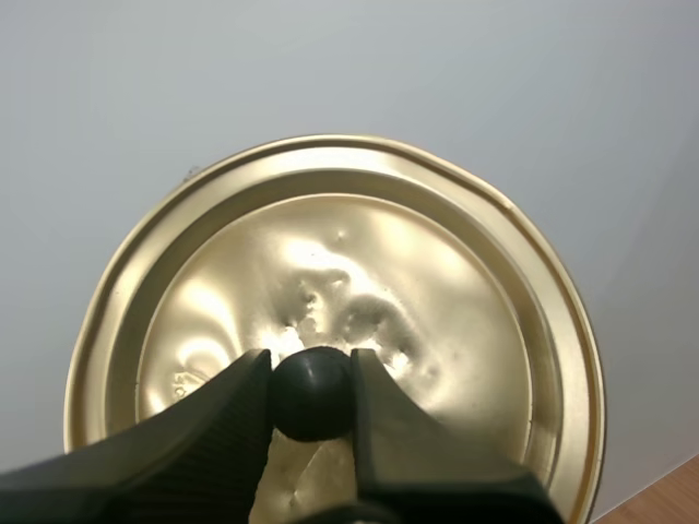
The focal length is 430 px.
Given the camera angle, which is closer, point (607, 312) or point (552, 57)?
point (552, 57)

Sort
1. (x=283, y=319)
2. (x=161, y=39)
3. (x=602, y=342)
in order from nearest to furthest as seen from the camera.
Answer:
(x=283, y=319) < (x=161, y=39) < (x=602, y=342)

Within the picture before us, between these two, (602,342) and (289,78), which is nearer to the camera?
(289,78)

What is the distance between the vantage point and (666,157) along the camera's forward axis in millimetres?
401

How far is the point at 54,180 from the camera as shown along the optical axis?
12.00 inches

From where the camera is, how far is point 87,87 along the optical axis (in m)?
0.295

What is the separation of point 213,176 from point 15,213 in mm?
252

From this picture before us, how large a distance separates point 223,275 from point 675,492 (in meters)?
0.639

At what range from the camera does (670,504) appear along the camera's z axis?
513 millimetres

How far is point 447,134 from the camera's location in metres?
0.350

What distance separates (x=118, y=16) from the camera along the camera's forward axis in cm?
28.9

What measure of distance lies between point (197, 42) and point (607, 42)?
33.2cm

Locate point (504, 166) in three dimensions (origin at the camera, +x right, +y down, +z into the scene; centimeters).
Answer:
(12.8, -8.1, 36.9)

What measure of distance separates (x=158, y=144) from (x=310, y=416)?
0.889 ft

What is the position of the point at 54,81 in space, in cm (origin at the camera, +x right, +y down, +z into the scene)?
(-21.0, -12.4, 29.1)

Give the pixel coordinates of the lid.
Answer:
[438,283]

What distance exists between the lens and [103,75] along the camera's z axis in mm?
295

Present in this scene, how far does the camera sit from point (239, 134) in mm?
320
